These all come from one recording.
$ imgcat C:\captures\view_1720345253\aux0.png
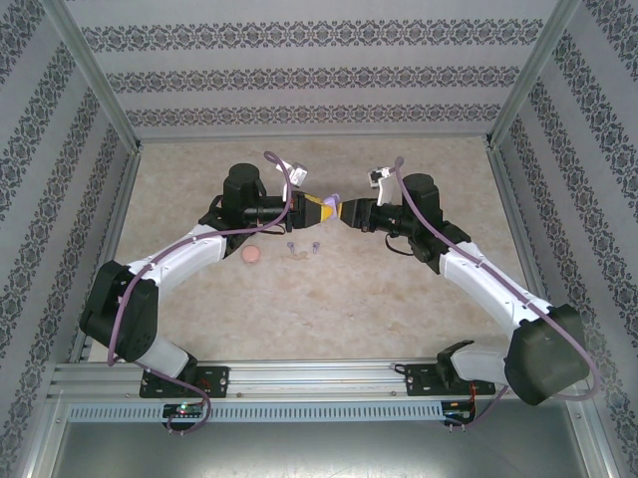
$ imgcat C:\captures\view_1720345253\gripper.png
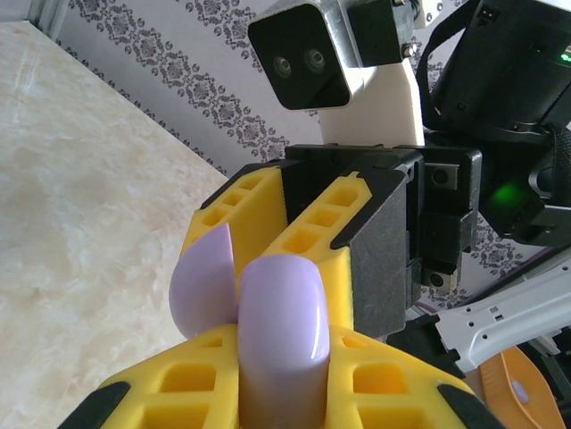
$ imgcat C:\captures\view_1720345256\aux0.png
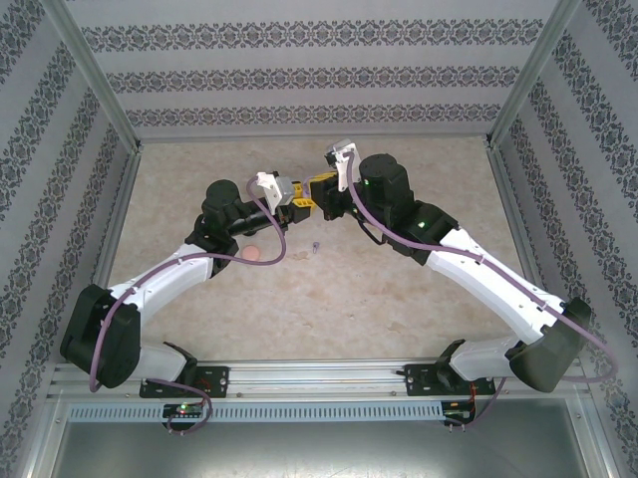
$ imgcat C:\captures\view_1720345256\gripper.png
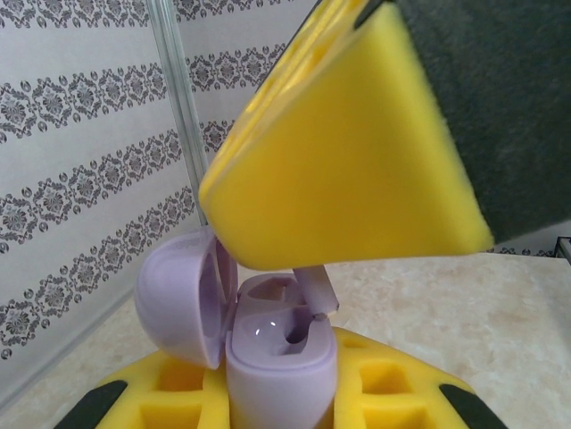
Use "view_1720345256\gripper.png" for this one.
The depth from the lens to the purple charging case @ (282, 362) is 56 mm.
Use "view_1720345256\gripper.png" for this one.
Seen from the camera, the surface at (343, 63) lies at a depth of 41 mm.
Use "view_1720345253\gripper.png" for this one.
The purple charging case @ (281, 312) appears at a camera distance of 71 mm.
